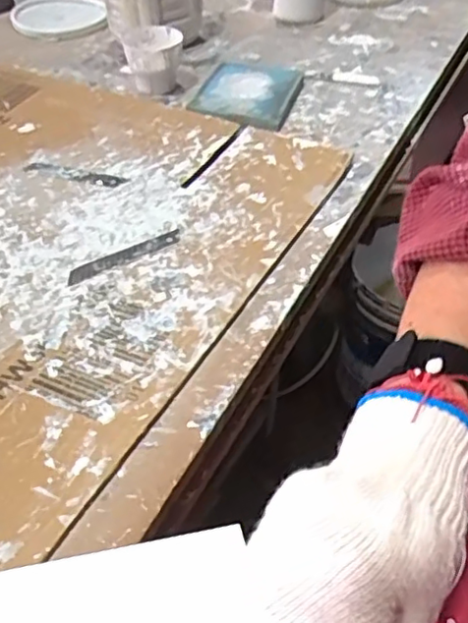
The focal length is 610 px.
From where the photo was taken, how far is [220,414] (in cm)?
37.7

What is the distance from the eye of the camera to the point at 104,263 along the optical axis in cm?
48.3

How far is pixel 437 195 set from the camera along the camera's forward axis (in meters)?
0.338

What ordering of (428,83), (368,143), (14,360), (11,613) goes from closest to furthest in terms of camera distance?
(11,613)
(14,360)
(368,143)
(428,83)

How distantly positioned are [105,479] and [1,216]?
287 millimetres

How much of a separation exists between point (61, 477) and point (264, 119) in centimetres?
43.9

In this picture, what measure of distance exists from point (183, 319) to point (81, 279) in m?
0.090

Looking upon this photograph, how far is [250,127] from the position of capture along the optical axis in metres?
0.640

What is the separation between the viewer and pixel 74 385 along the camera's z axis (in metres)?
0.387

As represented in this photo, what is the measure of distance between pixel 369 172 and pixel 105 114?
0.881 ft

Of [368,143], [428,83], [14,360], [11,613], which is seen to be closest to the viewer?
[11,613]

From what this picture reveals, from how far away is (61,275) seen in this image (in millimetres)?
474

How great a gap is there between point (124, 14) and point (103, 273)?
42.9cm

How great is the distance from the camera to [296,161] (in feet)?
1.940

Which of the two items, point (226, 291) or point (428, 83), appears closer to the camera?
point (226, 291)

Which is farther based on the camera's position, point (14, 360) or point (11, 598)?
point (14, 360)

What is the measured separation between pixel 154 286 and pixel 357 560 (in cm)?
30.3

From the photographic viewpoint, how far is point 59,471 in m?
0.338

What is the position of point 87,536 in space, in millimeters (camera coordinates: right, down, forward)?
(-79, 121, 309)

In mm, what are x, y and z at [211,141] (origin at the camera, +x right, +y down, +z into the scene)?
(-22, -153, 621)

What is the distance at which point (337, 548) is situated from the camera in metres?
0.199

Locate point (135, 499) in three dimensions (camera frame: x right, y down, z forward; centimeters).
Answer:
(-5.6, 10.6, 32.7)

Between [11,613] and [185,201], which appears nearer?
[11,613]
